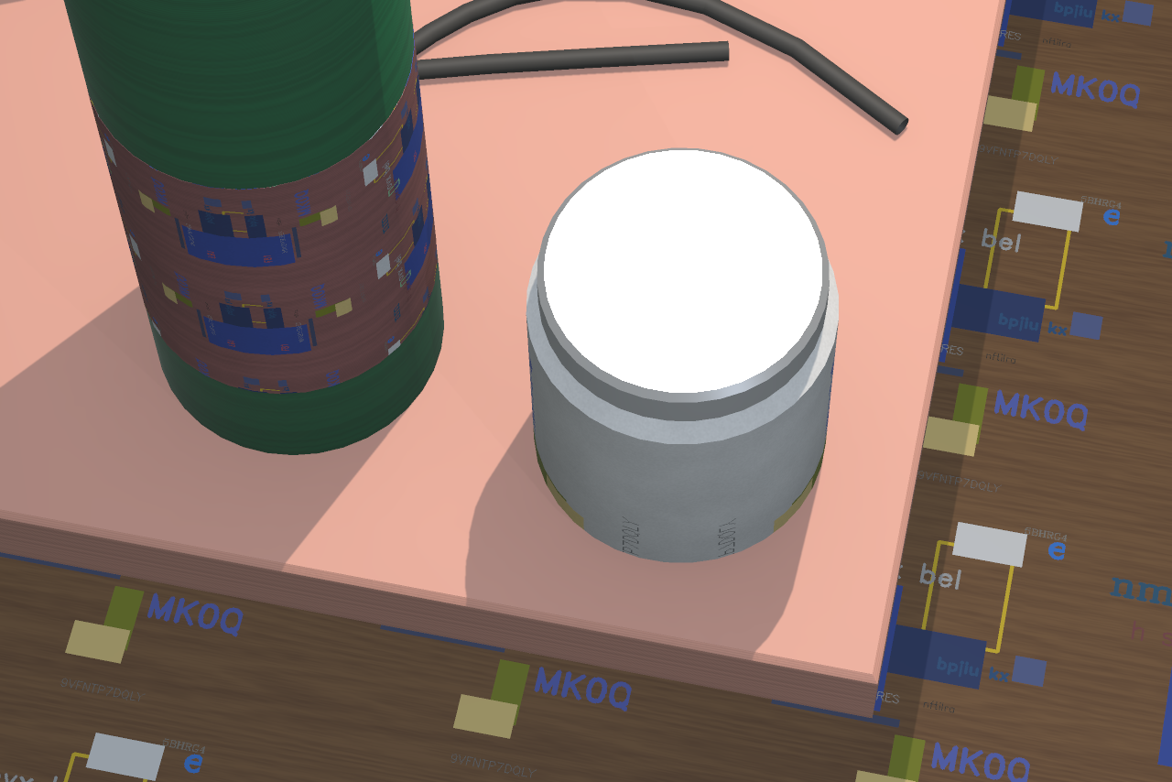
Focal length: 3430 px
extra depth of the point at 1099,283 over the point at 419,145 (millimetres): 901
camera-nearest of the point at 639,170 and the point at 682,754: point at 639,170
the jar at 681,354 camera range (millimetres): 926
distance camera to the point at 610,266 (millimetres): 939
